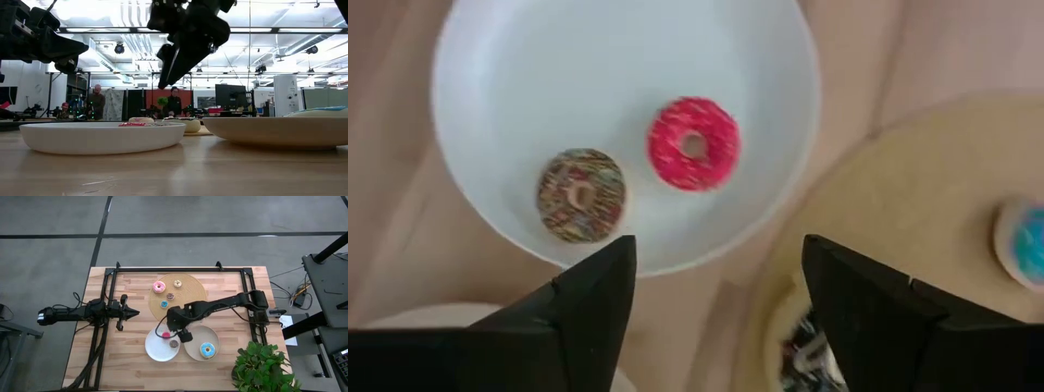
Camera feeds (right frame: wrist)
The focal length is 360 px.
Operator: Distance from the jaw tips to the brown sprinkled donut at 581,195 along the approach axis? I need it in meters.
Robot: 0.069 meters
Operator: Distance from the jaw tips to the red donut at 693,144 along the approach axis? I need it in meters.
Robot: 0.085 meters
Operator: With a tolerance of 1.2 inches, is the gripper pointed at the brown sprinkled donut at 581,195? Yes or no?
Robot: no
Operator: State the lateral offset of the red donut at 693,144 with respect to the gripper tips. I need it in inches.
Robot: 0.5 inches to the left
